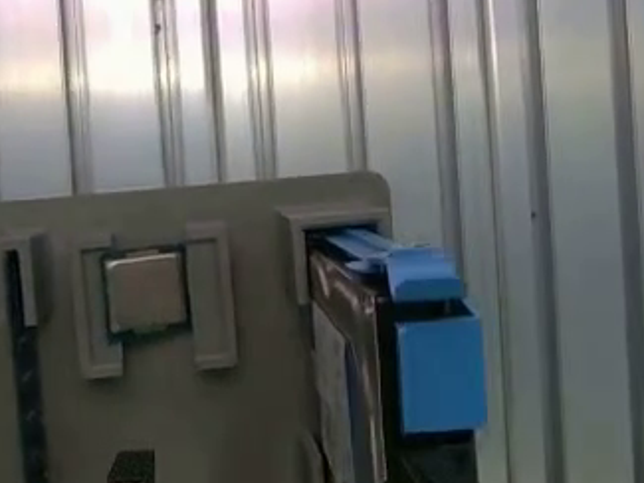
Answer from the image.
Operator: Which is more close to camera, point column 429, row 388 or point column 86, row 70?
Robot: point column 429, row 388
Operator: How far back from the lens is point column 52, row 472? Answer in inches. Round it. Digits only.
Robot: 13
Operator: Depth reading at point column 24, row 52? Answer in inches. Round it. Digits only.
Robot: 13
